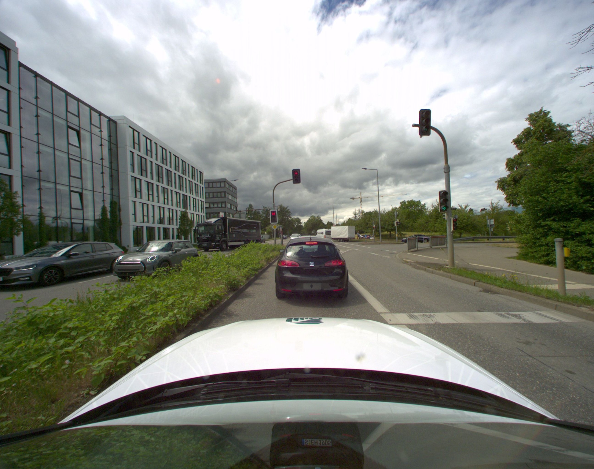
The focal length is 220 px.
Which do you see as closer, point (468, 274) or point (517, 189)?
point (468, 274)

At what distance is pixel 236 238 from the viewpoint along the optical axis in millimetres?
24640

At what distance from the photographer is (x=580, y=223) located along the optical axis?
8311mm

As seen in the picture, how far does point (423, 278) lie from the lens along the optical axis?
24.0 ft

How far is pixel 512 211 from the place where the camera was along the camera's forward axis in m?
13.4

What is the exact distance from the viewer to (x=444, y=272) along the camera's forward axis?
7.67 meters

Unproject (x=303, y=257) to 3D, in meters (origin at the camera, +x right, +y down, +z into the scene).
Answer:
(0.07, 0.54, 5.05)

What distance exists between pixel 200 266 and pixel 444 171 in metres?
9.64

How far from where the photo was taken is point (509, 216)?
11993mm

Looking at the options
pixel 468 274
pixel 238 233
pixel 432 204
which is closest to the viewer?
pixel 468 274

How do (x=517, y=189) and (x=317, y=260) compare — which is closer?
(x=317, y=260)

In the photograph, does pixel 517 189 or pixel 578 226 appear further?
pixel 517 189

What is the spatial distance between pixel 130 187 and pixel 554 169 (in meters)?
41.3

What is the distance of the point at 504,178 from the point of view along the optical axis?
1964 centimetres

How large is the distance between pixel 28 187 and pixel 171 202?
21219mm

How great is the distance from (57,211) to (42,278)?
22616 millimetres

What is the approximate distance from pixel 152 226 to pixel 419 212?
63.1 metres

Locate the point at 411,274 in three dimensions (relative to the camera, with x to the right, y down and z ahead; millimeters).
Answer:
(4062, 1495, 8171)

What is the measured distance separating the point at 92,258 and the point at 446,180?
14.5 m

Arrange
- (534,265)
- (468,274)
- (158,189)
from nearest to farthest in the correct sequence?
(468,274)
(534,265)
(158,189)

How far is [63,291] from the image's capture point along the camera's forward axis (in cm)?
667

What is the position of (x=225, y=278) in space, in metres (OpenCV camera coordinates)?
(-1.93, 1.14, 5.66)

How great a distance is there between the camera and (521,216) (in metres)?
11.2
